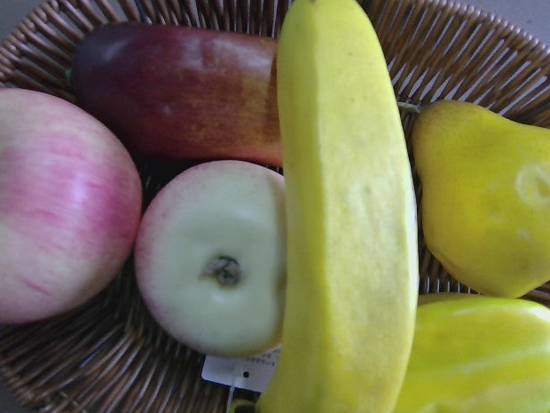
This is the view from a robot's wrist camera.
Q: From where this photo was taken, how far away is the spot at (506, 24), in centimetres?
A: Depth: 18.3 cm.
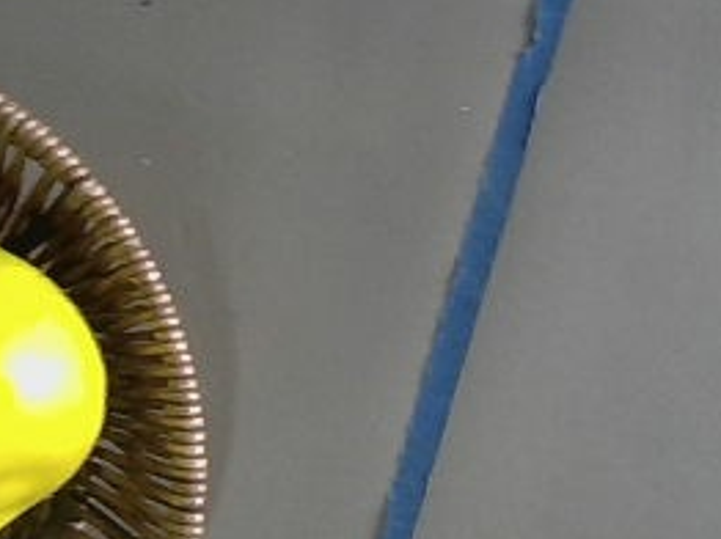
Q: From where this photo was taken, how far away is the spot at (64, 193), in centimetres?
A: Depth: 31.9 cm.
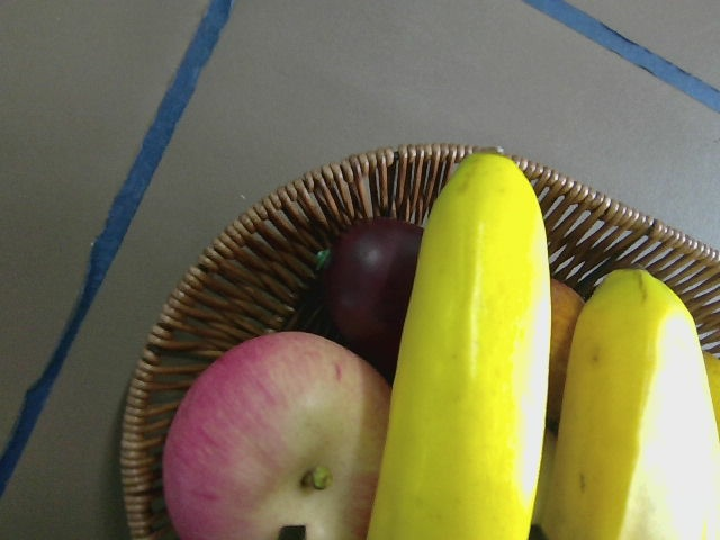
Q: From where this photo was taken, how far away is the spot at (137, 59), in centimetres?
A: Depth: 22.0 cm.
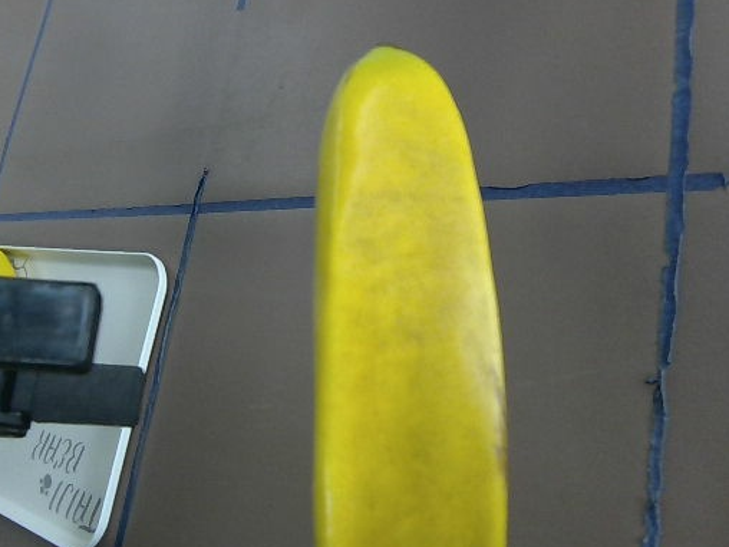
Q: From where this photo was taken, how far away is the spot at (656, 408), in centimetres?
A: Depth: 35.5 cm.
